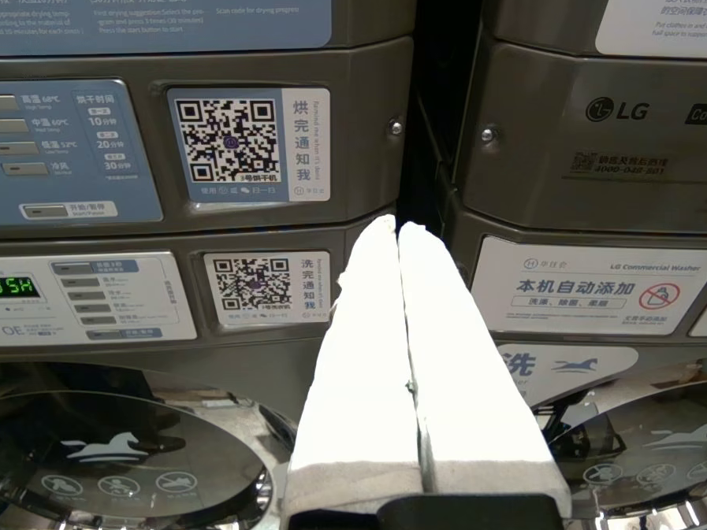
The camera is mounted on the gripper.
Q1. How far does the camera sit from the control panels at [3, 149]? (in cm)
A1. It's about 31.9 centimeters away.

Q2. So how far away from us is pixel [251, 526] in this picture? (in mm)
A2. 756 millimeters from the camera.

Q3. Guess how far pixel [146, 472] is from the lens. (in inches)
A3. Looks like 25.4 inches.

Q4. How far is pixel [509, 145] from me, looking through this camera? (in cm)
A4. 35.5 centimeters.

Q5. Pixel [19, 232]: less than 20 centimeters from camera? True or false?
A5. False

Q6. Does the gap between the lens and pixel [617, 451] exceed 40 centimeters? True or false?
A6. True

